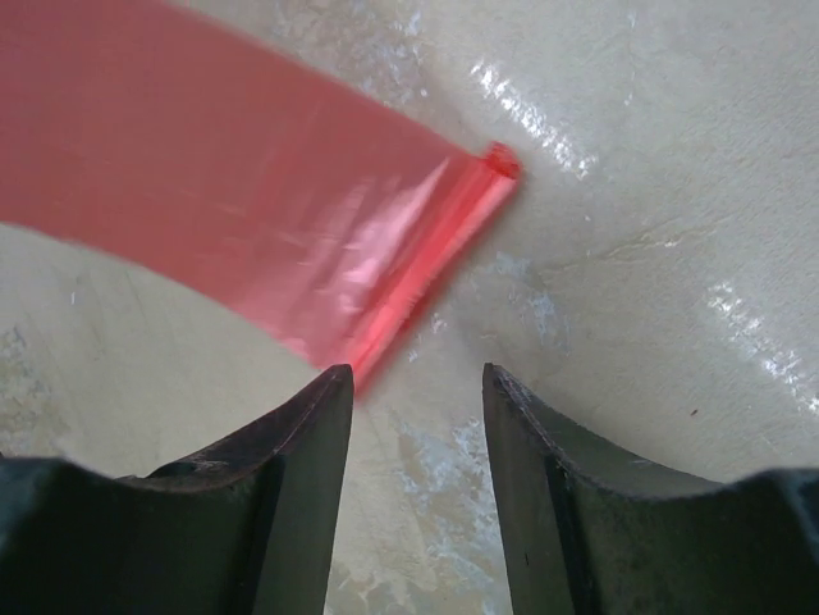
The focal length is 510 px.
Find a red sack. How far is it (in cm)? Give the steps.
Position in the image: (166, 144)
Endpoints: (177, 281), (275, 53)
Apparent size = sqrt((275 - 177)**2 + (281 - 53)**2) = 248 px
Real size ~ 12.5 cm
Depth = focal length * real size / apparent size = 510 * 12.5 / 248 = 25.7 cm
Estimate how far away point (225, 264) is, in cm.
25.2
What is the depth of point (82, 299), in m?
0.302
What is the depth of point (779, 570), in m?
0.033
